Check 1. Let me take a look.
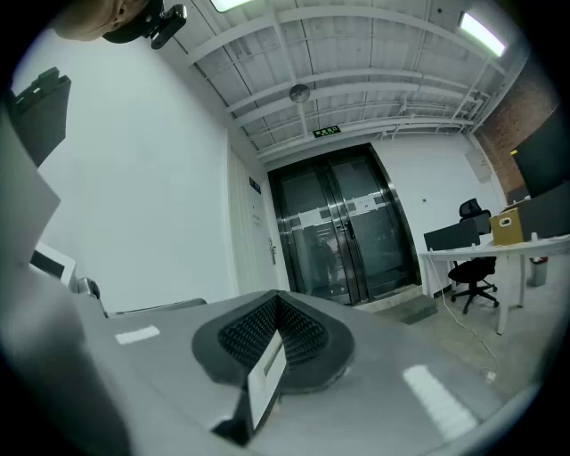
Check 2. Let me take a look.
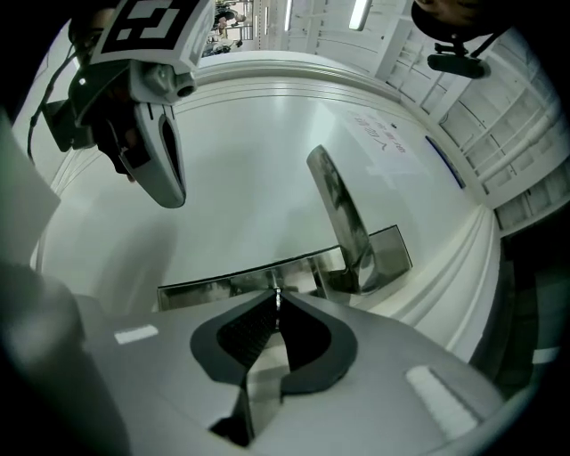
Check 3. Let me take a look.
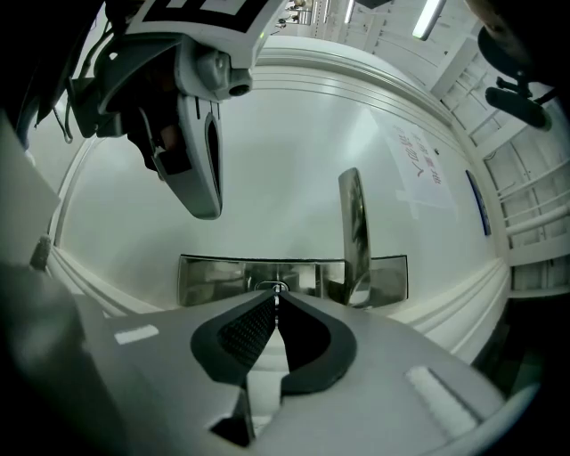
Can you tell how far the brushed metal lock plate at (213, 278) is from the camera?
The camera is 0.15 m from the brushed metal lock plate at (213, 278).
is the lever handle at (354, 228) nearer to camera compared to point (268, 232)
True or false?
True
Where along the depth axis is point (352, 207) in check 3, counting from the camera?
Estimated at 0.12 m.
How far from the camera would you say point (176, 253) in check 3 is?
0.16 m.
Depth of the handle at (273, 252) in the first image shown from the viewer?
Around 1.62 m.
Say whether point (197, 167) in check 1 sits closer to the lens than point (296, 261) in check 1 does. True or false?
True
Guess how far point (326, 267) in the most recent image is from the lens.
Looks like 0.16 m.
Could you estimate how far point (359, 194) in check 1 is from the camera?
Its depth is about 1.90 m.
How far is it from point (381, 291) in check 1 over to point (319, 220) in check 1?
Straight line: 1.41 m.
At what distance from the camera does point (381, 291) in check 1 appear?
Depth: 1.55 m.
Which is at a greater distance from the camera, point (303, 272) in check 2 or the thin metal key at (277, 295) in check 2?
Point (303, 272) in check 2, I'd say.
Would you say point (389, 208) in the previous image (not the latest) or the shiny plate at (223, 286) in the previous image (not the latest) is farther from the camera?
That would be point (389, 208) in the previous image (not the latest).
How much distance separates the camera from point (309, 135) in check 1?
1.68 m from the camera.
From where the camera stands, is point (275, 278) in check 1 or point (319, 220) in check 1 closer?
The nearer one is point (275, 278) in check 1.
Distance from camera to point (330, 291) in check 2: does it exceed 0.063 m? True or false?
True
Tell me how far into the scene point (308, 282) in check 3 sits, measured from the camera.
0.15 m.
